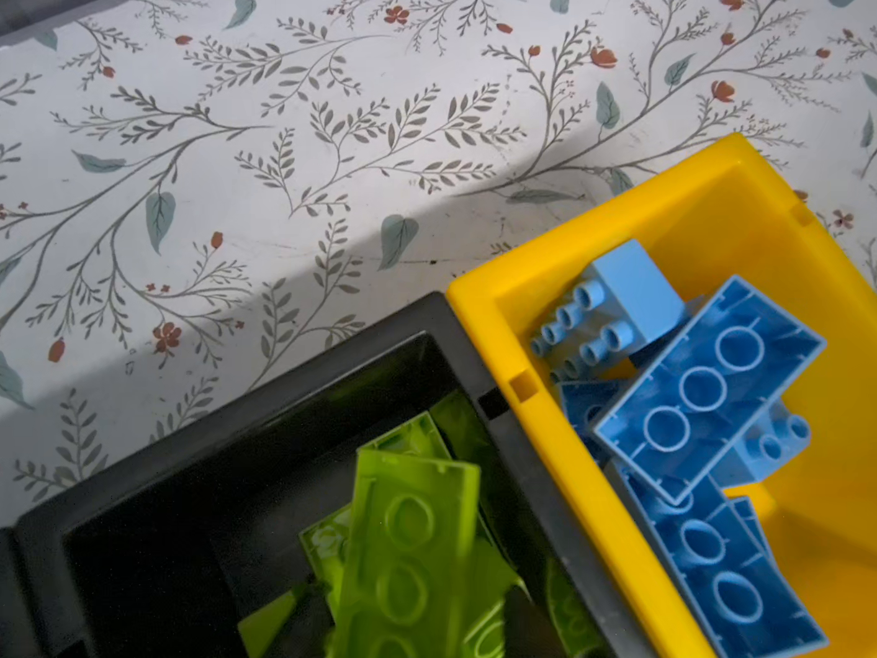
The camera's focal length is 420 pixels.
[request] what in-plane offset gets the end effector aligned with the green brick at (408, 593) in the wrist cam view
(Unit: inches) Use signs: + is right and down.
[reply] (0.0, -0.3)
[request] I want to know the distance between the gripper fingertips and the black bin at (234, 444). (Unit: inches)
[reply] 2.3
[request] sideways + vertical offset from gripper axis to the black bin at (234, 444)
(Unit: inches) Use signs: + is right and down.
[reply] (-1.8, -0.9)
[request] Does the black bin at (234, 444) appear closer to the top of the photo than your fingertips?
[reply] yes
